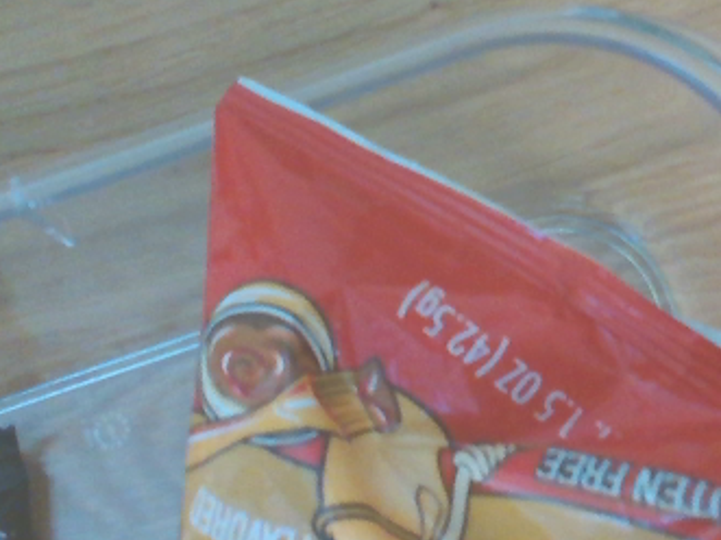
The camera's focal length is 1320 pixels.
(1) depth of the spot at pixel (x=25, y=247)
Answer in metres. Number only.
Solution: 0.27
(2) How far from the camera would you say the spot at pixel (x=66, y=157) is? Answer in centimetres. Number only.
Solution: 27
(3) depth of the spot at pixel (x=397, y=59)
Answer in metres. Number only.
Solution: 0.27
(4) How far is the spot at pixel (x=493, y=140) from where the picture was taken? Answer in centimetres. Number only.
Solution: 26
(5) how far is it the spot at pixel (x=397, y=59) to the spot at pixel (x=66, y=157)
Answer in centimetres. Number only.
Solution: 7
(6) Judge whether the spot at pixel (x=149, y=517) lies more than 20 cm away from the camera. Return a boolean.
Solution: True
